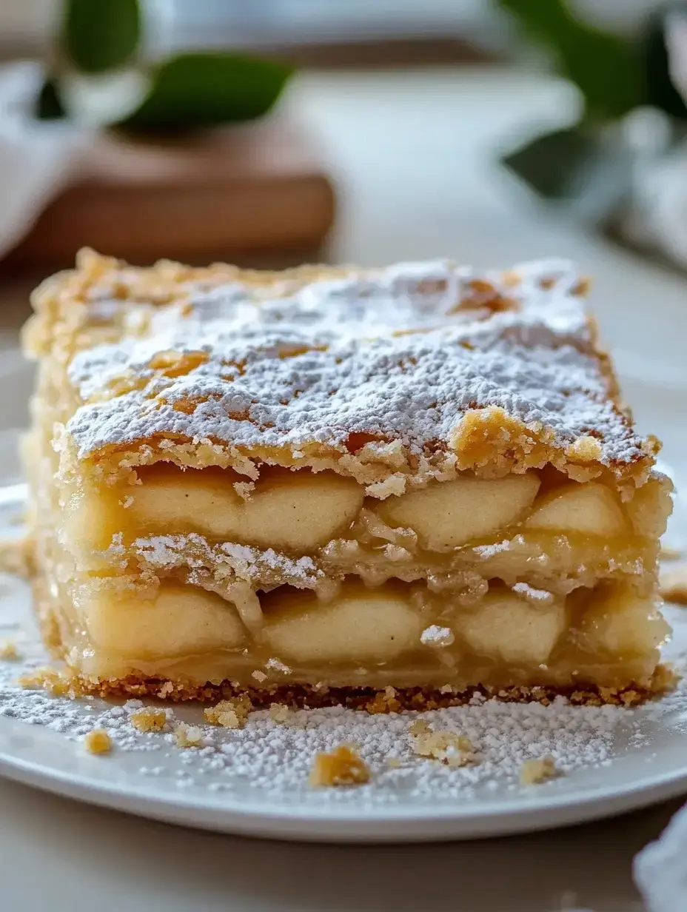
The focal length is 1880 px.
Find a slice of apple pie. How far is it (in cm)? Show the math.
Pixel: (340, 484)
Edge pixels: (29, 443), (663, 525)
Span in pixels = sqrt((663 - 29)^2 + (525 - 443)^2) = 639 px
True span: about 9.1 cm
Distance = focal length * true span / span in pixels = 1880 * 9.1 / 639 = 26.8 cm
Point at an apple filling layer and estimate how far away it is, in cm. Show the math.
Pixel: (365, 634)
Edge pixels: (64, 634), (662, 639)
Span in pixels = sqrt((662 - 64)^2 + (639 - 634)^2) = 598 px
True span: about 8.5 cm
Distance = focal length * true span / span in pixels = 1880 * 8.5 / 598 = 26.7 cm
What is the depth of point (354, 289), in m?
0.308
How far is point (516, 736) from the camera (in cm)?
25.4
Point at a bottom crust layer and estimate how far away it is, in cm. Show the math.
Pixel: (373, 696)
Edge pixels: (72, 692), (665, 692)
Span in pixels = 665 - 72 = 593 px
True span: about 8.4 cm
Distance = focal length * true span / span in pixels = 1880 * 8.4 / 593 = 26.6 cm
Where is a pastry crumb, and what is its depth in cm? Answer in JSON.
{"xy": [446, 748], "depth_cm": 24.9}
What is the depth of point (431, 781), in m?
0.241
